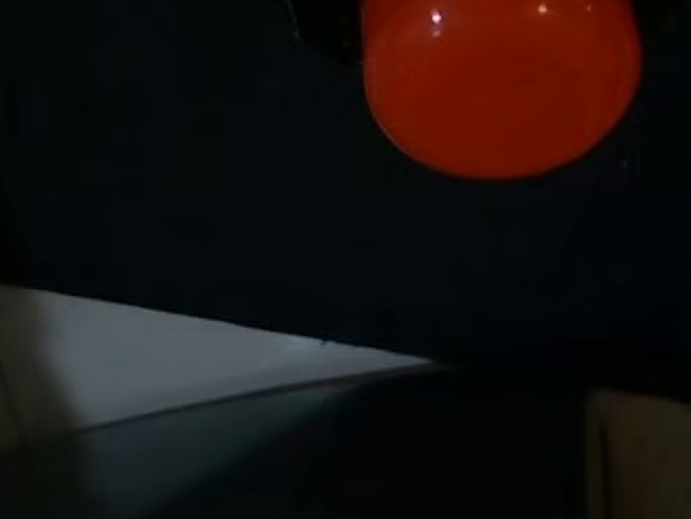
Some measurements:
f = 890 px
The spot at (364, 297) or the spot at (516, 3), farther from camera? the spot at (364, 297)
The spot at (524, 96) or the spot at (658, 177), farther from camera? the spot at (658, 177)
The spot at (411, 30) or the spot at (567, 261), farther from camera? the spot at (567, 261)
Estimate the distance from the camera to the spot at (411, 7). 69mm
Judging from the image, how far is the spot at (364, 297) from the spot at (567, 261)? 163mm
